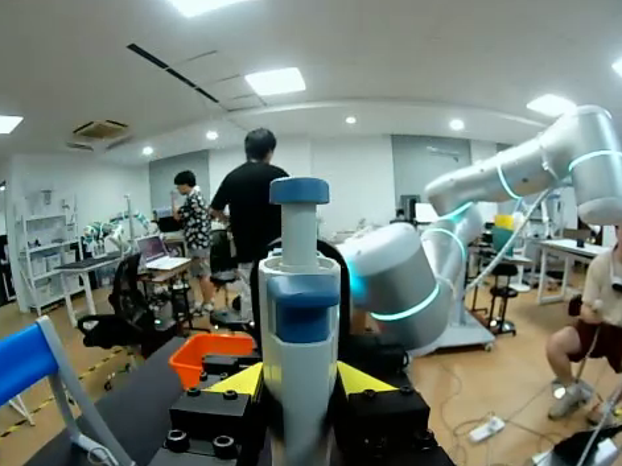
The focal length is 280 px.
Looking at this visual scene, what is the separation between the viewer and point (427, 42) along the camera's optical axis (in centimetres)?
195.5

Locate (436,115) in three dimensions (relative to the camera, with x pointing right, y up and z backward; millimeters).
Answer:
(1937, 1850, -3767)

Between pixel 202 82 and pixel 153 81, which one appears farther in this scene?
pixel 202 82

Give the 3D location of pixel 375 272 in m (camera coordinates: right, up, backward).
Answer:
(0.074, -0.044, -0.312)

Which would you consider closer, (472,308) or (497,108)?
(472,308)

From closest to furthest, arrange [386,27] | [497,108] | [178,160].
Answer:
[386,27]
[497,108]
[178,160]

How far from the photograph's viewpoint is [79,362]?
163.8cm

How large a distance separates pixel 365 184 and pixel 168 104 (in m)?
3.657

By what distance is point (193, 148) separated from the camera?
16.975 ft

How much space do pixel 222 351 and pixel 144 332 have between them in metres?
1.136

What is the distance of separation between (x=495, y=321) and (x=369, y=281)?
2698mm

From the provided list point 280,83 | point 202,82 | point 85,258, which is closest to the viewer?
point 202,82

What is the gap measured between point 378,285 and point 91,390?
2208 millimetres

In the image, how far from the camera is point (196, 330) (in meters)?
2.470

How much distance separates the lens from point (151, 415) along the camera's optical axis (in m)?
0.407

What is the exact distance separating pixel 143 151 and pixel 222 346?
5.273 metres

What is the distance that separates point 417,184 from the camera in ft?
16.849

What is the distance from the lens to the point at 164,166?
5.606 metres

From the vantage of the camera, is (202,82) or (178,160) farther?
(178,160)

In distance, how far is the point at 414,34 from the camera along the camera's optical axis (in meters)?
1.862

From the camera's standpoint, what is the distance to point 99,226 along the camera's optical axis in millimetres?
2301

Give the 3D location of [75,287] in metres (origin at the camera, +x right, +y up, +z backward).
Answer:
(-3.976, -0.810, -3.450)

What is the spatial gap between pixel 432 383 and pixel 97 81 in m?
3.836
